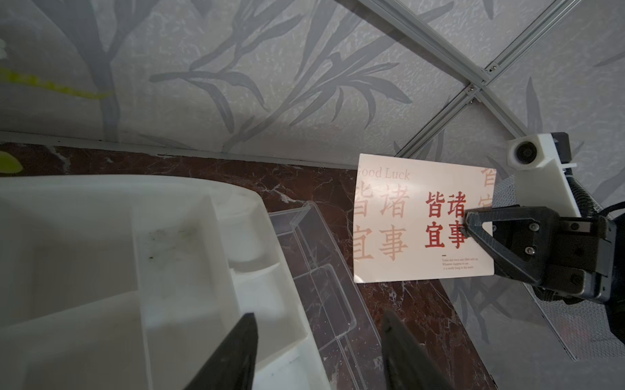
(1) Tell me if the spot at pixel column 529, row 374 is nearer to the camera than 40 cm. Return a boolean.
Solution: False
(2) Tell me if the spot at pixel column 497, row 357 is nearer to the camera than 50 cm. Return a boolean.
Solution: False
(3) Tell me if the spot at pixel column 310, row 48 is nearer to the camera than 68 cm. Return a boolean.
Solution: True
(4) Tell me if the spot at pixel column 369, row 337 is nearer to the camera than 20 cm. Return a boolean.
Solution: False
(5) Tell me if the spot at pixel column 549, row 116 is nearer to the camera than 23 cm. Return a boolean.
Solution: False
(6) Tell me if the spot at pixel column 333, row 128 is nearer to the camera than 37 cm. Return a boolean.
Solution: False
